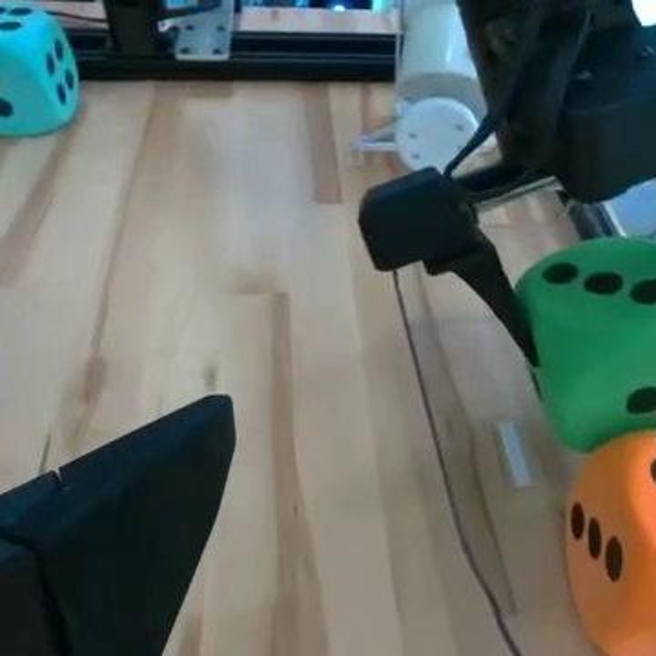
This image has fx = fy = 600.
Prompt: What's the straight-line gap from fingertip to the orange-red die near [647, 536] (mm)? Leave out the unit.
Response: 153

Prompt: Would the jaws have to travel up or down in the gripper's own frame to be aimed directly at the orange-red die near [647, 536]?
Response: down

